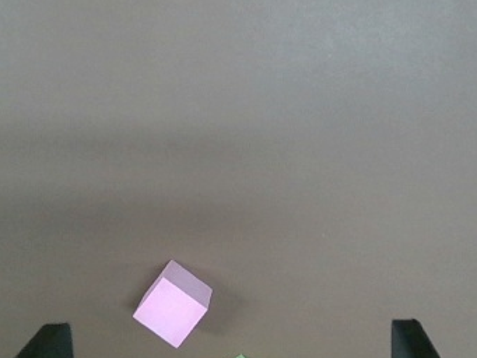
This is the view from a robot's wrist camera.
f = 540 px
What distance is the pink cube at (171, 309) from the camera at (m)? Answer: 0.609 m
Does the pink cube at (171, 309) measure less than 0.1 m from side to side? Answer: Yep
